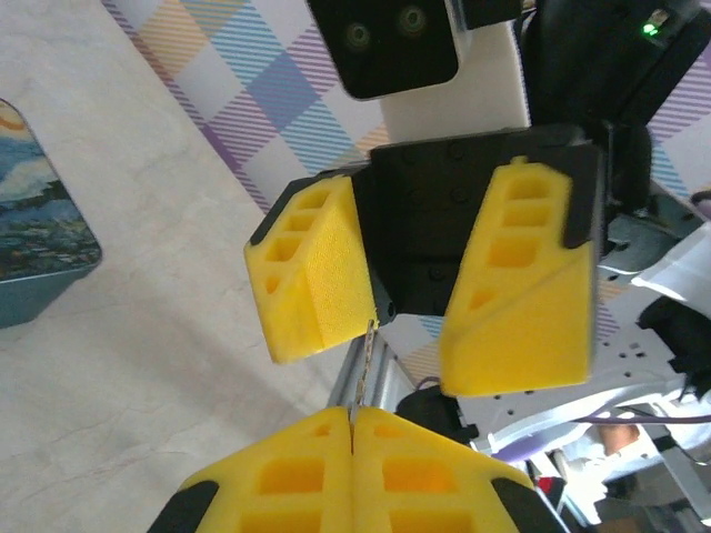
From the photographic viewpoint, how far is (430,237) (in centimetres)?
16.2

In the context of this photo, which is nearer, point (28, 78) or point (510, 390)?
point (510, 390)

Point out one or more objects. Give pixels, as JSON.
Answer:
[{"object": "key", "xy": [368, 361]}]

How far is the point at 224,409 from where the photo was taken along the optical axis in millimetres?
389

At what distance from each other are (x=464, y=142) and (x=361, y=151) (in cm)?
57.0

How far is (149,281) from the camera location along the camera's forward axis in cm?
39.9

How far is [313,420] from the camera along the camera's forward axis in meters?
0.08

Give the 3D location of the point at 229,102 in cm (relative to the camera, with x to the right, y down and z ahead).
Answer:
(-19.4, -26.8, 70.4)

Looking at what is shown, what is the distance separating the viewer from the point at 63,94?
0.44m

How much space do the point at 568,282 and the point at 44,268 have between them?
0.847ft

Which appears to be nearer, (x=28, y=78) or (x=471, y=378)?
(x=471, y=378)

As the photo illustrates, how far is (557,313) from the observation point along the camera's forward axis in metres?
0.09

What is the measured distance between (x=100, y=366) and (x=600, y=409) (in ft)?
1.39

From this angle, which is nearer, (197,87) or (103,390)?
(103,390)

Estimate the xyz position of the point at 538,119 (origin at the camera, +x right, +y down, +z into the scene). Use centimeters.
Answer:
(8.4, -6.6, 19.2)

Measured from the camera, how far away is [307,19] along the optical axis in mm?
648

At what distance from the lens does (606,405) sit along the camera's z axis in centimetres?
39.5

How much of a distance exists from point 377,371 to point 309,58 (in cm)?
49.6
